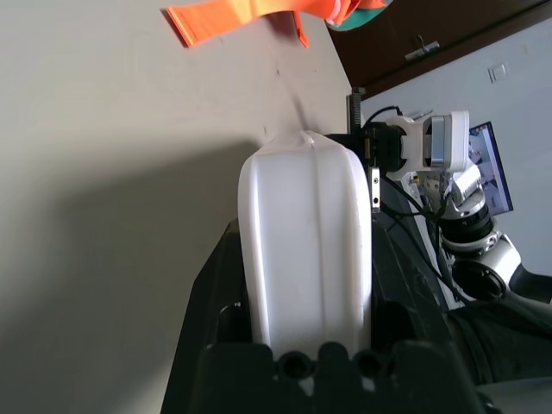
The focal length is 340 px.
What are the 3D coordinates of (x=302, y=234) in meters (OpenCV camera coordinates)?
(0.006, 0.006, 0.082)

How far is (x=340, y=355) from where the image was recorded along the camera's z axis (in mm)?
66

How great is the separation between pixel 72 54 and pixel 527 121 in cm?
266.2

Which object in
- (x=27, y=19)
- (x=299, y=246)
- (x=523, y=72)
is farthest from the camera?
(x=523, y=72)

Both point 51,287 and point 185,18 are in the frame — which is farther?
point 185,18

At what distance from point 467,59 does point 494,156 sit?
0.637 m

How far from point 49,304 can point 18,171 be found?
4.5 cm

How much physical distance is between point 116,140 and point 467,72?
8.259 ft

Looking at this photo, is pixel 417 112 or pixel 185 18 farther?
pixel 417 112

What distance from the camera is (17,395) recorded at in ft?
0.313

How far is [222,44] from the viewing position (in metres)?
0.273

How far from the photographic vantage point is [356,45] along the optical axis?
2260mm

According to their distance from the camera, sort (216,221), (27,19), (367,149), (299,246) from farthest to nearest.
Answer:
(367,149)
(216,221)
(27,19)
(299,246)

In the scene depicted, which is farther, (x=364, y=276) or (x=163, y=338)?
(x=163, y=338)

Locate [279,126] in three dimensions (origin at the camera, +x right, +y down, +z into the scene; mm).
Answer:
(2, -83, 335)

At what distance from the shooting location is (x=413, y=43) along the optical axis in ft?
7.098

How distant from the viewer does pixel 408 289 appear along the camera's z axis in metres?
0.082

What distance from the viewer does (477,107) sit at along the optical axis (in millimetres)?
2206

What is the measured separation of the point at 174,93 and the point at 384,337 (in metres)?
0.175

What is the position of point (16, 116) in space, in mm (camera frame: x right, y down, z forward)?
(-89, -32, 115)

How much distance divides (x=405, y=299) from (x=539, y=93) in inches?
104.31

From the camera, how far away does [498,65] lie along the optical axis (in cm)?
208.4

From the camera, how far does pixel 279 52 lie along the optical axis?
0.405 m
